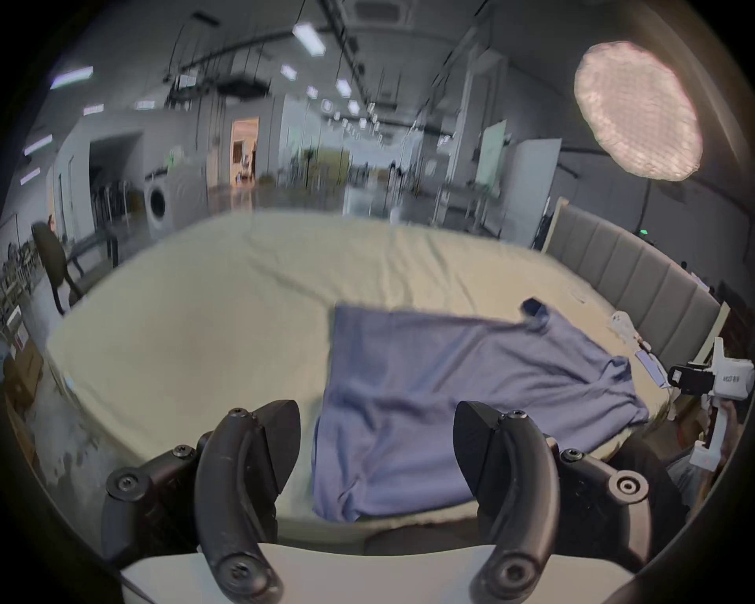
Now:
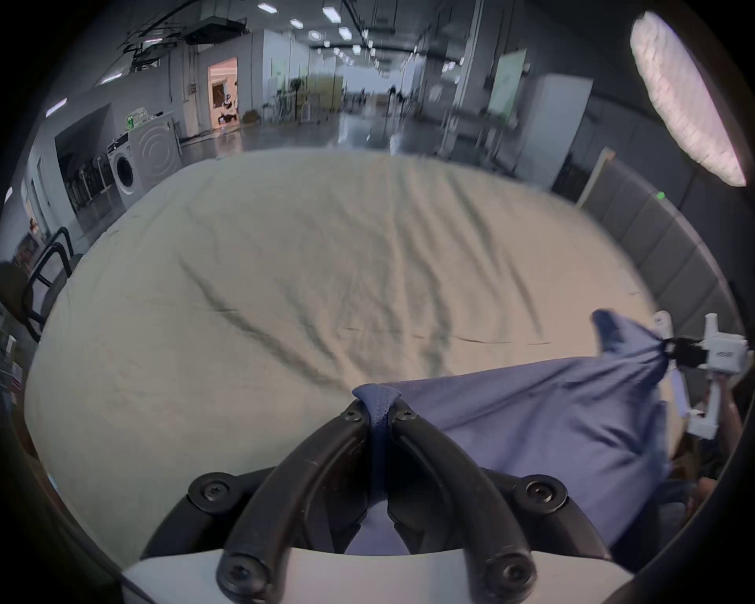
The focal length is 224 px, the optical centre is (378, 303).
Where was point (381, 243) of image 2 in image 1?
[380, 266]
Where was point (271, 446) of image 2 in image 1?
[322, 330]
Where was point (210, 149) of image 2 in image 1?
[226, 205]
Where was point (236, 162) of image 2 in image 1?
[275, 216]
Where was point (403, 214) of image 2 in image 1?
[393, 254]
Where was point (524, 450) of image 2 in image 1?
[463, 349]
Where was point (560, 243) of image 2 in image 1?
[509, 272]
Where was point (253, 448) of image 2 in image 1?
[312, 331]
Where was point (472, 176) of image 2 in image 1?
[446, 236]
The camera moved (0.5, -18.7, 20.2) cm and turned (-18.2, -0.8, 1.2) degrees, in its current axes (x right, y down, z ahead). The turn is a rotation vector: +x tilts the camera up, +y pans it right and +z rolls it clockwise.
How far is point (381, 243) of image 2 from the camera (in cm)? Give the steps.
In image 1: (380, 266)
Lens distortion: small
Without the rotation = (380, 266) rotated by (18.2, 0.8, -1.2) degrees = (382, 186)
Disparity in y = 186 - 243 = -57 px
Pixels from centre = 186 - 303 = -117 px
Depth = (focal length * move down - pixels from centre * move ahead) / disparity = (224 * (-18.7) - (-117) * 20.2) / (-57) = (-4188.8 - (-2363.4)) / (-57) = -1825.4 / (-57) = 32.0 cm
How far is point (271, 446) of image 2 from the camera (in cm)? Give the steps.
In image 1: (322, 330)
Lens distortion: too large to triangulate
Depth by eye ≈ 15.0 cm
